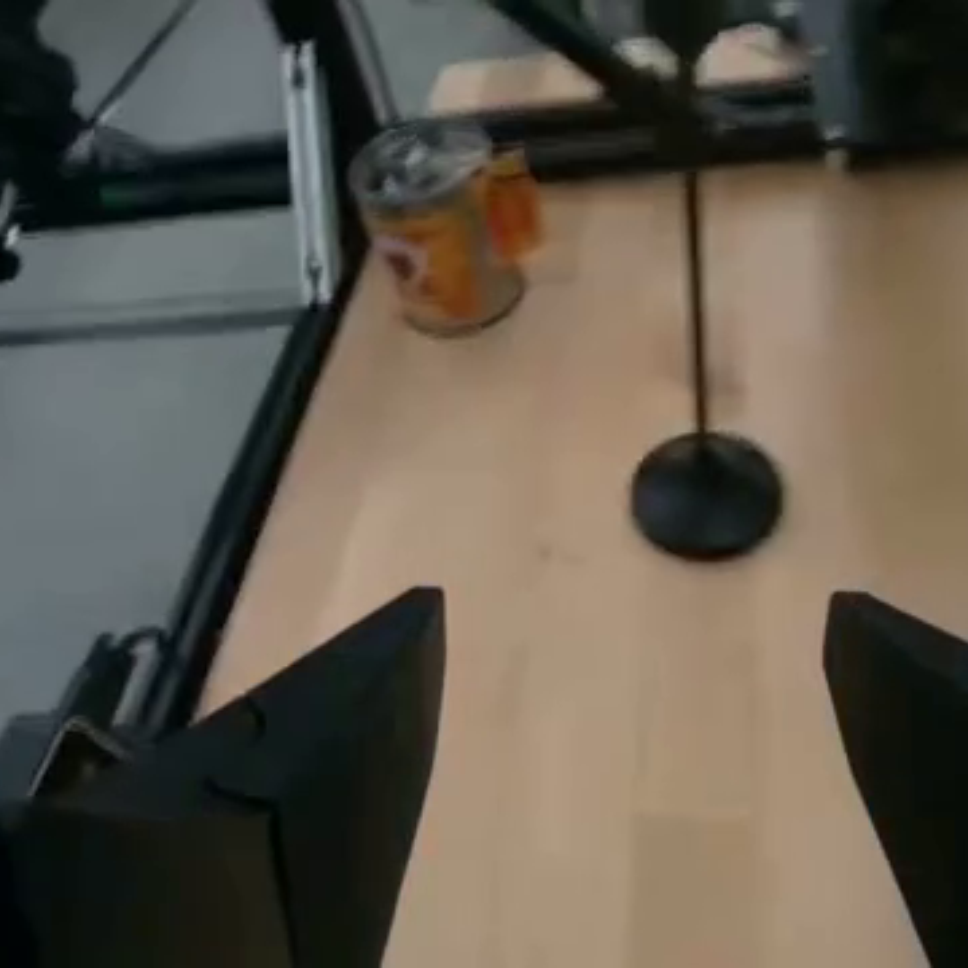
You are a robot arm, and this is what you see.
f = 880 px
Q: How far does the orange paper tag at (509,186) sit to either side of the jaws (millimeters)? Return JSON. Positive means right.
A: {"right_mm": -39}
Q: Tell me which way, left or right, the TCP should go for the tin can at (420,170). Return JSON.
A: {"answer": "left"}
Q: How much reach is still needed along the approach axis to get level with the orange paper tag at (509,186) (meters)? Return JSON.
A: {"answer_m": 0.374}
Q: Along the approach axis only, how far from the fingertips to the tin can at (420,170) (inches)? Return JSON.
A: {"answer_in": 14.8}
